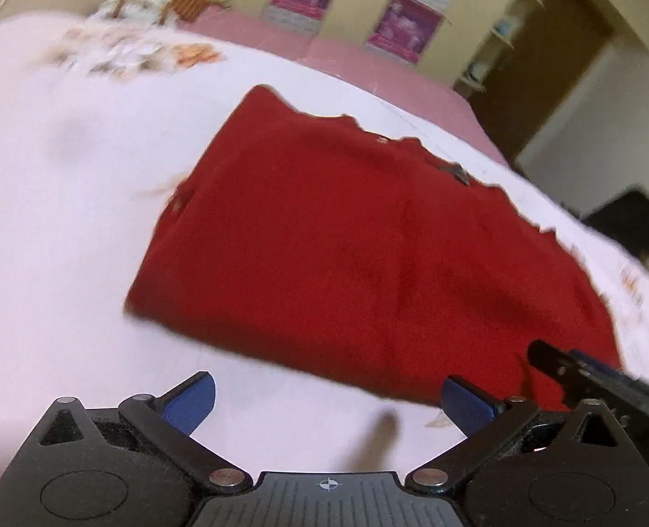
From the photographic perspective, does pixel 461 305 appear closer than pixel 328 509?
No

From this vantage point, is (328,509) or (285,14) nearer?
(328,509)

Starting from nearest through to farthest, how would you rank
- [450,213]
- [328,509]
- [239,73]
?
[328,509]
[450,213]
[239,73]

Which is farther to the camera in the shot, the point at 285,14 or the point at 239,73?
the point at 285,14

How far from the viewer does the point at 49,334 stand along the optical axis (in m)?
0.115

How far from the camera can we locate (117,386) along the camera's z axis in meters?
0.117

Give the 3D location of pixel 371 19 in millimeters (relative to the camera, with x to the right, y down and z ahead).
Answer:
(310, -1702, 1953)

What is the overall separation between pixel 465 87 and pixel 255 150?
10.159 feet

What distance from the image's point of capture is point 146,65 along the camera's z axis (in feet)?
0.907

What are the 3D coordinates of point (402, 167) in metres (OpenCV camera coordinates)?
(0.064, -0.080, 0.277)

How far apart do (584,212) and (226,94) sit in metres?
2.910

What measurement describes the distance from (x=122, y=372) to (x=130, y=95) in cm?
23.7

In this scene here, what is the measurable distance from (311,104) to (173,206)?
22.0 cm

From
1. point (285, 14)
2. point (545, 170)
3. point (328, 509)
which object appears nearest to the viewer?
point (328, 509)

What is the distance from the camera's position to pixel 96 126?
0.663 feet

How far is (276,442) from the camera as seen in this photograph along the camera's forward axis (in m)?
0.135

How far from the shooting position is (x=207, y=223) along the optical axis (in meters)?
0.167

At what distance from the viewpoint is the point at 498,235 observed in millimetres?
280

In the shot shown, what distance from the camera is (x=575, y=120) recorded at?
7.914 feet

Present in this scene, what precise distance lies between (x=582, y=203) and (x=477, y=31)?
1587 mm

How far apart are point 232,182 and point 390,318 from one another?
11.5 cm

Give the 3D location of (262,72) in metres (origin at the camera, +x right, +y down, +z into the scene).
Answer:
(-0.070, -0.219, 0.347)

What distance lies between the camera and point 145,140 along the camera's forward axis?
8.38 inches
